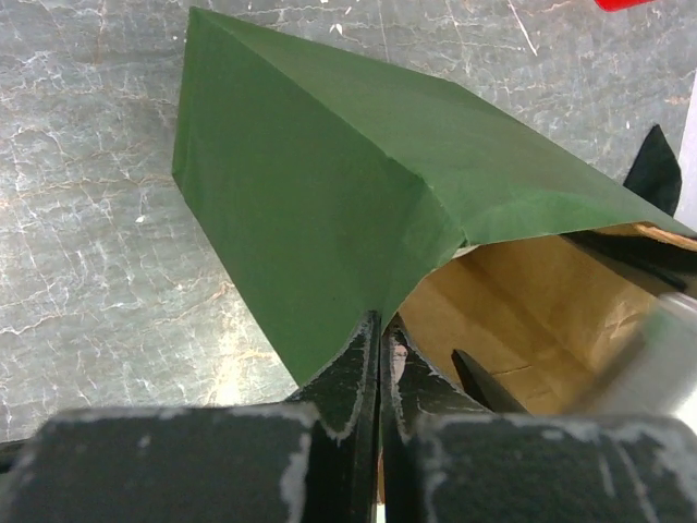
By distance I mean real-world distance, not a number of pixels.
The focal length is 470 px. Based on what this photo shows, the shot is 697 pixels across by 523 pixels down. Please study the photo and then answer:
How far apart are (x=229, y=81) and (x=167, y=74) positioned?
0.408ft

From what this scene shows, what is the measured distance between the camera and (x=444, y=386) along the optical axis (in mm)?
88

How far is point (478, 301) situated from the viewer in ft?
1.069

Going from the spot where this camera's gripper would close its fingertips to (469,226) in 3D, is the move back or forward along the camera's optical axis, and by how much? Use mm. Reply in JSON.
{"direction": "back", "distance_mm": 26}

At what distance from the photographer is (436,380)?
0.090 metres

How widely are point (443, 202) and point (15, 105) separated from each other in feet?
1.013

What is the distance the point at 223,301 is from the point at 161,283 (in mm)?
50

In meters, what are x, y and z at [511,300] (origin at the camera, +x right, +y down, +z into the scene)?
(0.116, 0.027, 0.326)

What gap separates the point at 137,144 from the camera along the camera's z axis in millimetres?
345

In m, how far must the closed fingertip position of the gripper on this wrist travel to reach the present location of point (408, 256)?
0.026

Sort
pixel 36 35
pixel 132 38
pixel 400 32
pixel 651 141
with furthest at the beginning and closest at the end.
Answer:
pixel 651 141 > pixel 400 32 > pixel 132 38 > pixel 36 35

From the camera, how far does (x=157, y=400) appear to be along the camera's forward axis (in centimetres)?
38.6

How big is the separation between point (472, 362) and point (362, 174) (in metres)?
0.135

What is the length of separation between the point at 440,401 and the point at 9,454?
0.382m

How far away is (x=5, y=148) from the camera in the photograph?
0.312 m

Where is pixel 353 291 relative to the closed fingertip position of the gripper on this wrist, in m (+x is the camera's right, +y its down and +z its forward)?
(-0.008, -0.009, 0.009)

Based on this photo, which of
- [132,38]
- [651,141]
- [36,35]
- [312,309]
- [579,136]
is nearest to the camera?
[312,309]

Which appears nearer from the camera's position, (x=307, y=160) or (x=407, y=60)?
(x=307, y=160)

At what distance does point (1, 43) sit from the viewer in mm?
301

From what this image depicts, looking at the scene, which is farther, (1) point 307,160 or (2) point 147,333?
(2) point 147,333

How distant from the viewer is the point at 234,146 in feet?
0.808

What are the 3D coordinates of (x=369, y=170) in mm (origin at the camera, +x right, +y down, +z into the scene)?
(7, -29, 150)

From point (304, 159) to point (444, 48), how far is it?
0.327 meters

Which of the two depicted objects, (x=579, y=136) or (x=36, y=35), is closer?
(x=36, y=35)

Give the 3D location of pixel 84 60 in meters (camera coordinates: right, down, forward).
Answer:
(-0.172, -0.132, 0.322)

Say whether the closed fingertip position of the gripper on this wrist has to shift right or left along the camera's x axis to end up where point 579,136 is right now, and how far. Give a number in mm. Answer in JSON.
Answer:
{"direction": "right", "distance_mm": 276}

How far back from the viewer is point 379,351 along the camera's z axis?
0.111 m
